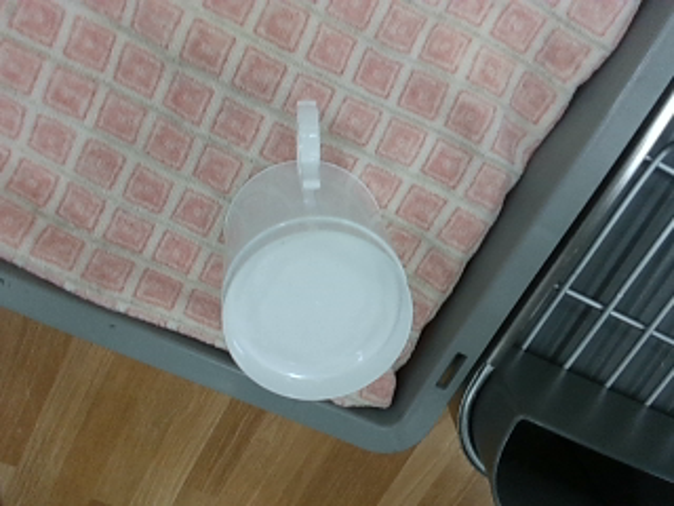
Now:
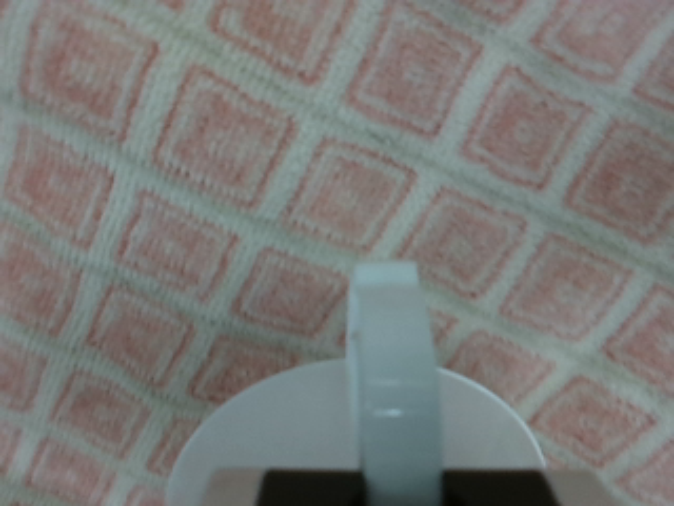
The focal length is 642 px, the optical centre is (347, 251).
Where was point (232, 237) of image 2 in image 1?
[261, 115]
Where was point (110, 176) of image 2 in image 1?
[211, 89]
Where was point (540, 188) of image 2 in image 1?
[387, 94]
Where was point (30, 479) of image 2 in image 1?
[156, 254]
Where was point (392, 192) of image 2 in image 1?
[327, 95]
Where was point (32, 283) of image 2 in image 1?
[171, 143]
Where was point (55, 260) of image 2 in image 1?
[183, 130]
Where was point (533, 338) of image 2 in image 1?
[391, 164]
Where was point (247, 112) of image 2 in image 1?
[269, 60]
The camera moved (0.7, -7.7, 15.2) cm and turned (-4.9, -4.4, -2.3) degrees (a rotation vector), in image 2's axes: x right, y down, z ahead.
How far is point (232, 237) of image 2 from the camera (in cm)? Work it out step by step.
In image 1: (261, 115)
Lens distortion: small
With the camera's turn undone = (261, 115) rotated by (4.9, 4.4, 2.3) degrees = (316, 55)
Parallax in y = 55 - 237 = -182 px
Pixels from centre = 55 - 251 = -196 px
Depth = (focal length * move down - pixels from centre * move ahead) / parallax = (642 * (-7.7) - (-196) * 15.2) / (-182) = (-4943.4 - (-2979.2)) / (-182) = -1964.2 / (-182) = 10.8 cm
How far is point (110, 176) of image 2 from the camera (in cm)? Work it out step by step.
In image 1: (211, 89)
Lens distortion: small
With the camera's turn undone = (211, 89) rotated by (4.9, 4.4, 2.3) degrees = (267, 27)
Parallax in x = 267 - 110 = 157 px
Pixels from centre = 267 - 347 = -80 px
Depth = (focal length * move right - pixels from centre * move ahead) / parallax = (642 * 0.7 - (-80) * 15.2) / 157 = (449.4 - (-1216)) / 157 = 1665.4 / 157 = 10.6 cm
